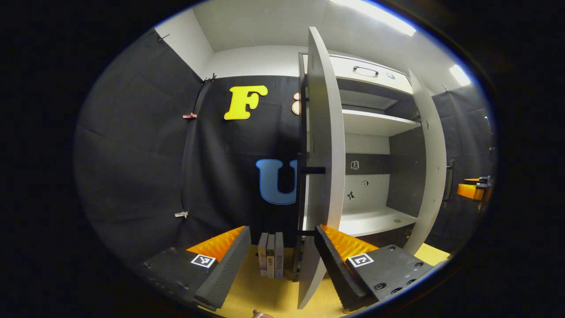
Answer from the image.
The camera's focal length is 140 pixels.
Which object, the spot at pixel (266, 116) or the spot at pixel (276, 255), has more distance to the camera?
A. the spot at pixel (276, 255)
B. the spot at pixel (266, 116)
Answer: B. the spot at pixel (266, 116)
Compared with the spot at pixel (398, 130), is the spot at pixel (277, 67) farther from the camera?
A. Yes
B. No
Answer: A. Yes
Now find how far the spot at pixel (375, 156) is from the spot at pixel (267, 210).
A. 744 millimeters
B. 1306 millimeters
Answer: A. 744 millimeters
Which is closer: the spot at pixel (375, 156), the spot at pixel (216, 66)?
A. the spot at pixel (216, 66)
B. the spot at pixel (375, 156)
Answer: B. the spot at pixel (375, 156)
